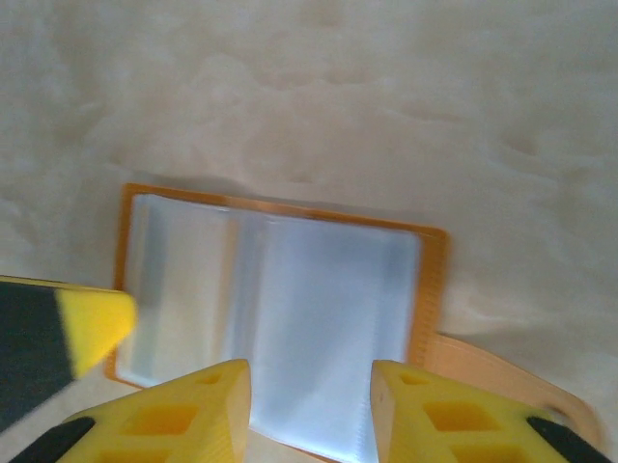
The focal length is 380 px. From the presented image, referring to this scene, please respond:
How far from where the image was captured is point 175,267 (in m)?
0.193

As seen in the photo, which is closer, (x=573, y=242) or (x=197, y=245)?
(x=573, y=242)

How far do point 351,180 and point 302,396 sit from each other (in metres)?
0.092

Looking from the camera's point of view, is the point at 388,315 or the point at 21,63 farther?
the point at 21,63

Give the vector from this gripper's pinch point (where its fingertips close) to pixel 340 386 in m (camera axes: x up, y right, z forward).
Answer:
(-0.024, 0.012, 0.057)

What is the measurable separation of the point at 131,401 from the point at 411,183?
0.396 ft

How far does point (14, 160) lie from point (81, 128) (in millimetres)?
62

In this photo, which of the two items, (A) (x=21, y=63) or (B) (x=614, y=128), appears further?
(A) (x=21, y=63)

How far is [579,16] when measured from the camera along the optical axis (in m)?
0.129

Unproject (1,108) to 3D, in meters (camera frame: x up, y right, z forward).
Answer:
(0.082, -0.199, 0.243)

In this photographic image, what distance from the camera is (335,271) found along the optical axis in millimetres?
151

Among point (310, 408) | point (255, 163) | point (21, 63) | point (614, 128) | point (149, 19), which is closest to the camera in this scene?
point (614, 128)

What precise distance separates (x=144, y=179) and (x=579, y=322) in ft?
0.665

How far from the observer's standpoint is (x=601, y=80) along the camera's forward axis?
127 mm

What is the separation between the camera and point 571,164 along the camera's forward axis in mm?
131

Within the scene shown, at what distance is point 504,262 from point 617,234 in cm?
3.6

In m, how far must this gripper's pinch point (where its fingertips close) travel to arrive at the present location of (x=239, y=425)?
0.020

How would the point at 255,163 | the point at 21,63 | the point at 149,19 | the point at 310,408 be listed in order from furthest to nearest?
the point at 21,63 → the point at 149,19 → the point at 255,163 → the point at 310,408

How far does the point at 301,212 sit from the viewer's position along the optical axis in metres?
0.167

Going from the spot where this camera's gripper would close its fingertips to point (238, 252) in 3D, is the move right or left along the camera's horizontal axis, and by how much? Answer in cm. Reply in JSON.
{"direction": "left", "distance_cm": 3.3}

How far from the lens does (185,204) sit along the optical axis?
0.622ft

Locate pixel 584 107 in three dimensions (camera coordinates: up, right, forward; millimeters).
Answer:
(44, 95, 129)

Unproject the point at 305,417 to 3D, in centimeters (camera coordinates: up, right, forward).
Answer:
(-7.5, -0.1, 15.5)

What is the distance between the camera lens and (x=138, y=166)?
201 millimetres

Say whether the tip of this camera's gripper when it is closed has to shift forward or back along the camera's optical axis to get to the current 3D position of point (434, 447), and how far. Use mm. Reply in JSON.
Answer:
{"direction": "back", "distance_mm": 37}

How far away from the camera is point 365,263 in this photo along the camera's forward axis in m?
0.147

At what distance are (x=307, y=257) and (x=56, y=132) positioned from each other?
0.589 ft
